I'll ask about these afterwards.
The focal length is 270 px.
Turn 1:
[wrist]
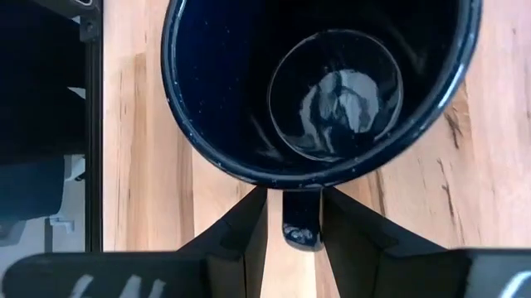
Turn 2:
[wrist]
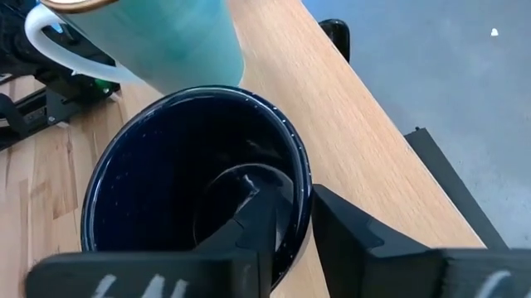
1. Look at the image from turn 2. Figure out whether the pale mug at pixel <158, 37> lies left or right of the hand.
left
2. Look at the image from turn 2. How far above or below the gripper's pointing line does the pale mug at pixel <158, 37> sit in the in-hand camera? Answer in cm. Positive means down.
-6.2
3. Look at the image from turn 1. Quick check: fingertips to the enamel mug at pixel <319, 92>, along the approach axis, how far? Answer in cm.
5.7
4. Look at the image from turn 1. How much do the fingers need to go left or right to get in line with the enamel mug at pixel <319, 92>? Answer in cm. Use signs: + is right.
1.7
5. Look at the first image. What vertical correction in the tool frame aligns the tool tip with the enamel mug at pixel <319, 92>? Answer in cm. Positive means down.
-3.3
